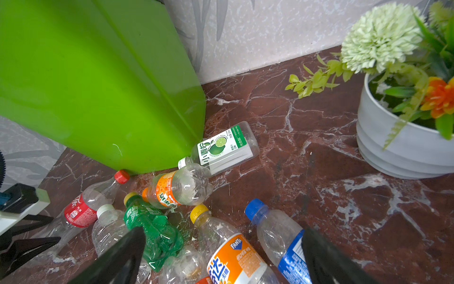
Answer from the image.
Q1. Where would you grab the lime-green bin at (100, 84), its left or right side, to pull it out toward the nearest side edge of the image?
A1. left

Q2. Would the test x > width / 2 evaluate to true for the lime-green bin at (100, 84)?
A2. no

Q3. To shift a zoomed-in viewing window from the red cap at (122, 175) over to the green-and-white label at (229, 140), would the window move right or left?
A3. right

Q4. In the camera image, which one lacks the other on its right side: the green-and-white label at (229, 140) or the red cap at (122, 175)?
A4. the green-and-white label

